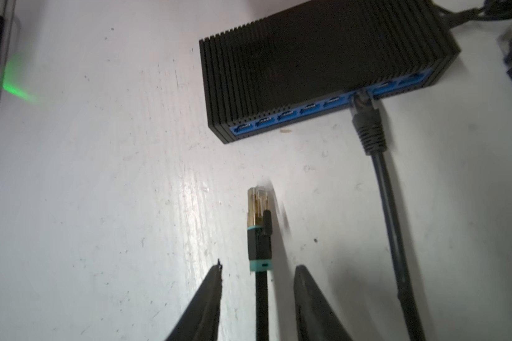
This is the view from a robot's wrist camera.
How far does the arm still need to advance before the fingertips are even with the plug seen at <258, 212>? The plug seen at <258, 212>: 3.3cm.
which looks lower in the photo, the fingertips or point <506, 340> Point <506, 340> is lower in the photo.
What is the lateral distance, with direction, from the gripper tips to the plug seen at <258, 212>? That's 0.2cm to the right.
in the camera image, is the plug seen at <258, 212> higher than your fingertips Yes.
